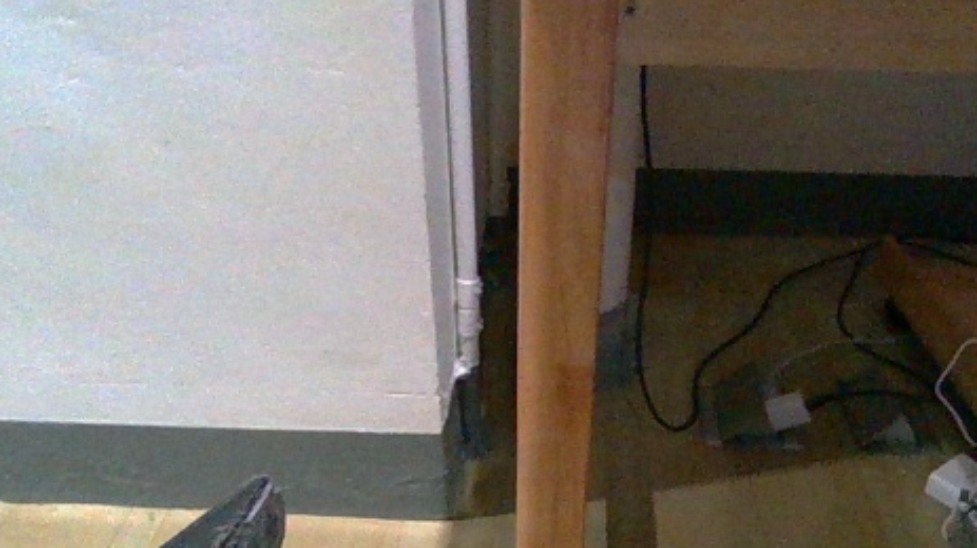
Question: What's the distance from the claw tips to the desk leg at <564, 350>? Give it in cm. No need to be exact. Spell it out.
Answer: Thirty-two centimetres.

